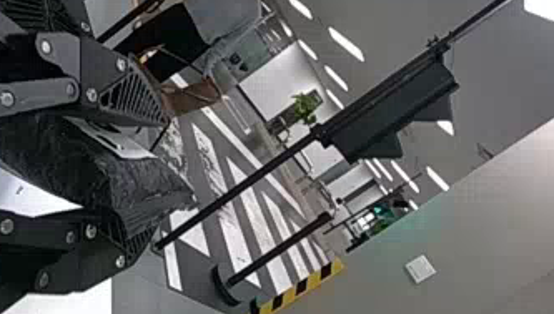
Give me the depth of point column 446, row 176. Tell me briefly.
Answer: Along the camera's viewing axis, point column 446, row 176 is 6.274 meters out.
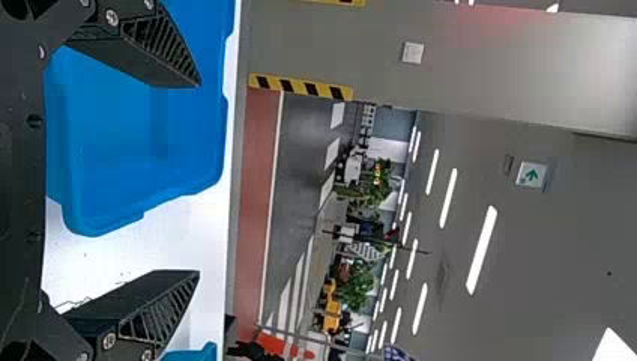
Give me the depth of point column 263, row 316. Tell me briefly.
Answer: Along the camera's viewing axis, point column 263, row 316 is 4.152 meters out.
